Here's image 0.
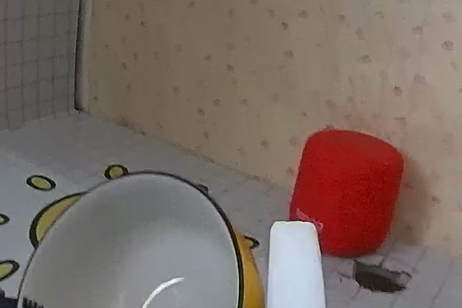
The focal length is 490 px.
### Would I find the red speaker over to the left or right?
Right

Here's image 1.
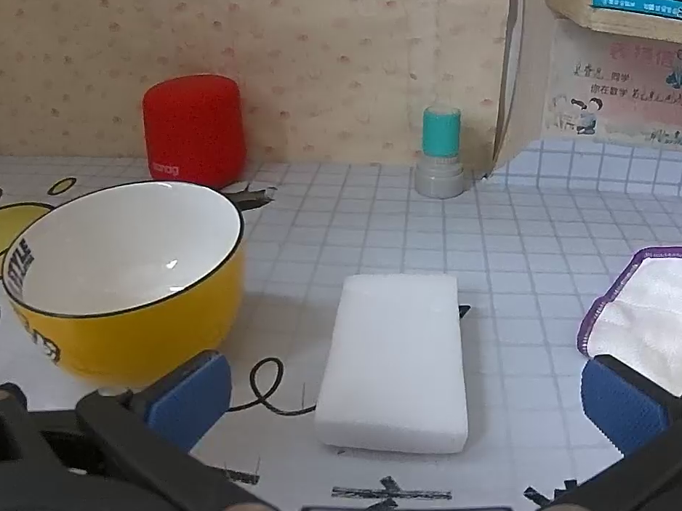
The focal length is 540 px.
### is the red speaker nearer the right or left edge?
Left

